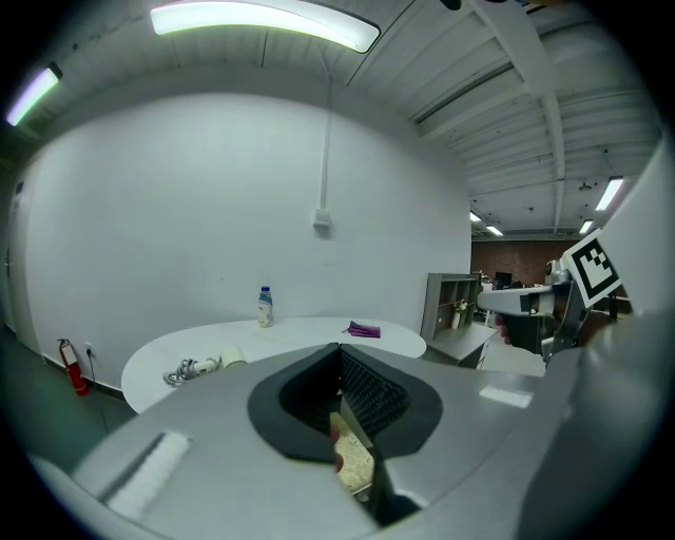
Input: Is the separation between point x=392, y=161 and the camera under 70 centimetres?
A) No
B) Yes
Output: A)
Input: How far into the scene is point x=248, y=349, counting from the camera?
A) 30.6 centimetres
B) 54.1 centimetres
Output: B)
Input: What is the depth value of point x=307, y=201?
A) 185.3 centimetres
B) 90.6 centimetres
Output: B)
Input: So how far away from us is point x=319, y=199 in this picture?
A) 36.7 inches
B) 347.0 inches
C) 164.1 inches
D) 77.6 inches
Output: A)
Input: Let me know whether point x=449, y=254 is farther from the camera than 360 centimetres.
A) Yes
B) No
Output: B)
